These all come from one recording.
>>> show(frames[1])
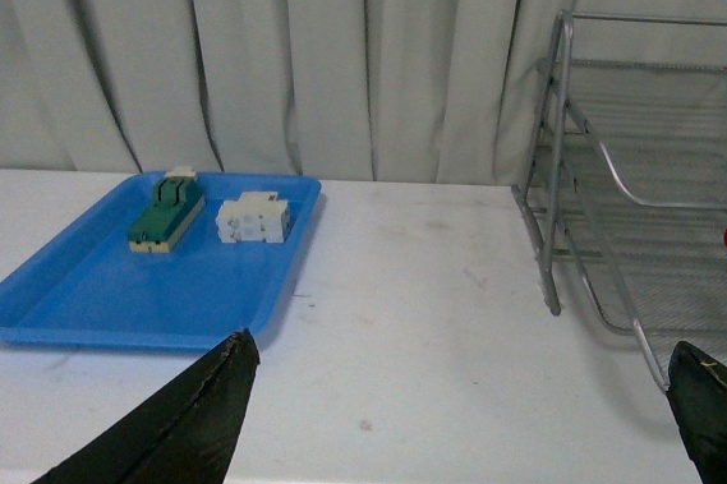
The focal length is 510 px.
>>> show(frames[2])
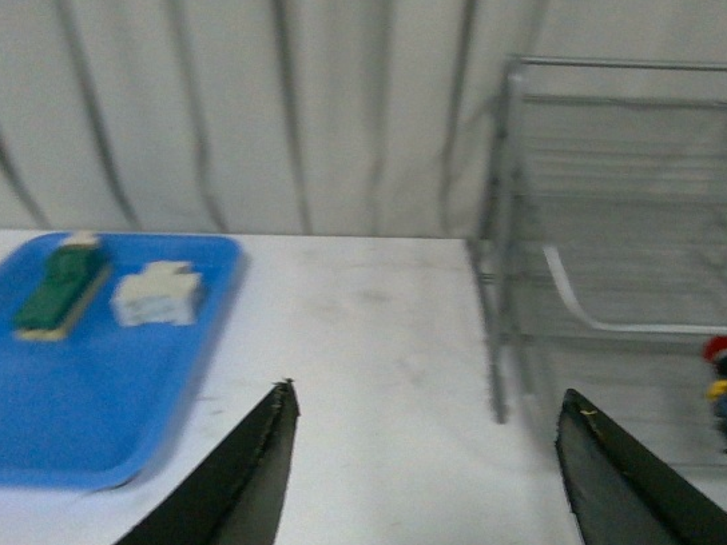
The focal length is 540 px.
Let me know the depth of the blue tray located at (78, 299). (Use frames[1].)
approximately 50.8 centimeters
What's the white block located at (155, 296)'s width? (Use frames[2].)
approximately 8.6 centimeters
